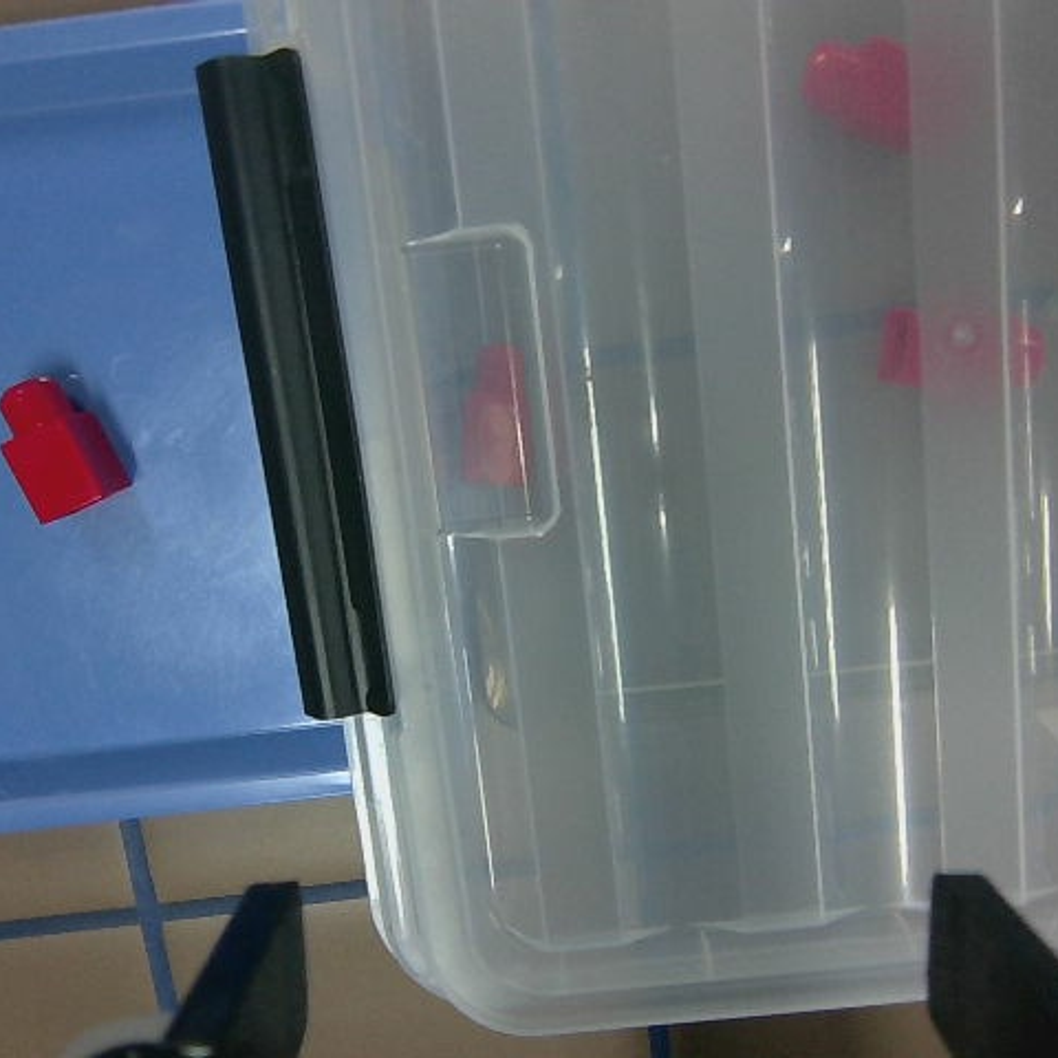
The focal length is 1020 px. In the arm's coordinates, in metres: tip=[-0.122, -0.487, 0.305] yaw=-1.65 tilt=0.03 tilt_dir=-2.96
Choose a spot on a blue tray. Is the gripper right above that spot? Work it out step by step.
Blue tray: at (87, 666)
Where the gripper would land: (558, 567)
Error right in the image ≈ -0.215 m
Error up in the image ≈ -0.042 m
Image right, in the arm's axes = (cos(yaw), sin(yaw)) = (cos(-1.65), sin(-1.65)) = (-0.079, -0.997)
Image up, in the arm's axes = (-sin(yaw), cos(yaw)) = (0.997, -0.079)
Move = error right * image right + error up * image up = -0.215 * (-0.079, -0.997) + (-0.042) * (0.997, -0.079) = (-0.025, 0.218) m
Target = tip + move = (-0.122, -0.487) + (-0.025, 0.218) = (-0.147, -0.269) m
Distance to move = sqrt((-0.025)^2 + 0.218^2) = 0.219 m
Lined up (within 0.02 m)? 0.219 >= 0.02, so no
